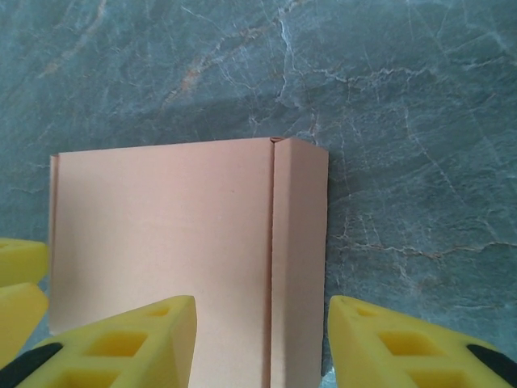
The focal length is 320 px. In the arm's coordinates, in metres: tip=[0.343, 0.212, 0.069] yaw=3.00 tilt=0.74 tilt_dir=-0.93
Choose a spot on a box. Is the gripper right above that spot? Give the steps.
Box: at (218, 222)
Where the gripper would land: (291, 295)
Gap right in the picture ≈ -0.027 m
Gap up in the picture ≈ 0.024 m
Picture right, in the arm's axes = (cos(yaw), sin(yaw)) = (cos(3.00), sin(3.00)) = (-0.990, 0.141)
Picture up, in the arm's axes = (-sin(yaw), cos(yaw)) = (-0.141, -0.990)
Move = gap right · picture right + gap up · picture up = -0.027 · (-0.990, 0.141) + 0.024 · (-0.141, -0.990) = (0.023, -0.028) m
Goal = tip + move = (0.343, 0.212) + (0.023, -0.028) = (0.366, 0.184) m
Distance to move = √(0.023² + (-0.028)²) = 0.036 m
Lined up (within 0.02 m)? 0.036 ≥ 0.02, so no
